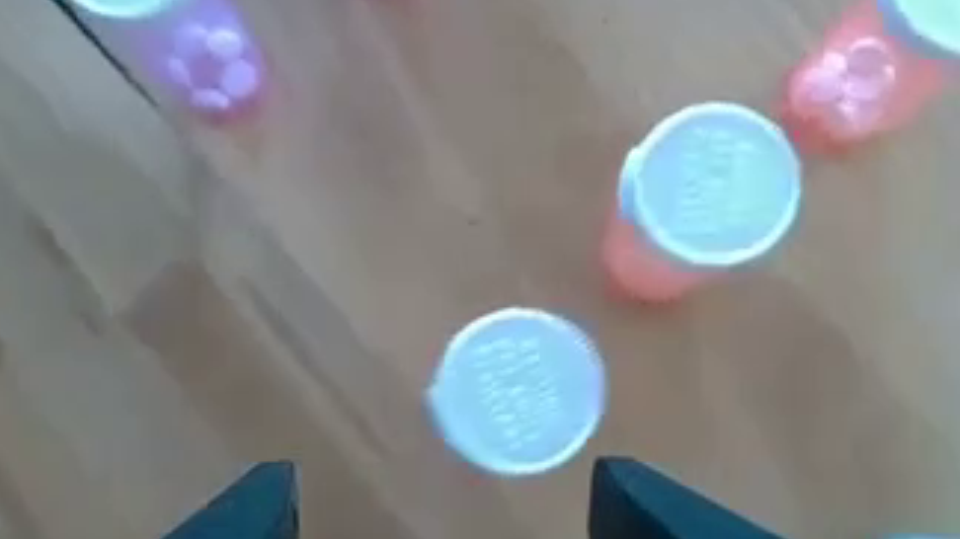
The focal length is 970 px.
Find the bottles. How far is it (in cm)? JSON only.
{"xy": [517, 389], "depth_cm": 15.2}
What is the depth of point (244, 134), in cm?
22.6
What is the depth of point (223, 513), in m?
0.089
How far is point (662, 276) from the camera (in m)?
0.195
